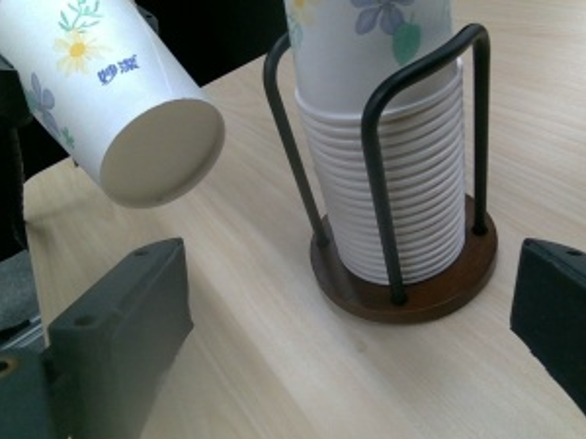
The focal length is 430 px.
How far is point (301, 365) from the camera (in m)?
0.217
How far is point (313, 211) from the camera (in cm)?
24.0
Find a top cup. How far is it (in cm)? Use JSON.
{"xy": [360, 38], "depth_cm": 14.4}
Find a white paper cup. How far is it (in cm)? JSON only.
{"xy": [118, 102], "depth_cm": 14.3}
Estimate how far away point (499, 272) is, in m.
0.228
